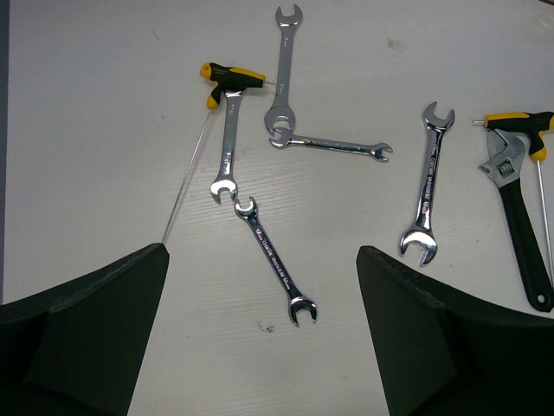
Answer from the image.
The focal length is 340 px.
Taking the yellow-and-black T-handle driver @ (232, 77) as the fixed target, in which direction, right or left, must the black-handled adjustable wrench @ (518, 225) travel within the frame?
Left.
To avoid the longer open-end wrench @ (426, 182), does the gripper go right or left?
Left.
Hey, in this wrist-cam shot, is the longer open-end wrench @ (426, 182) down or up from the yellow-and-black T-handle driver @ (232, 77)?
Down.
Image question: is the yellow-and-black T-handle driver @ (232, 77) up or down from the black-handled adjustable wrench @ (518, 225)?
Up.
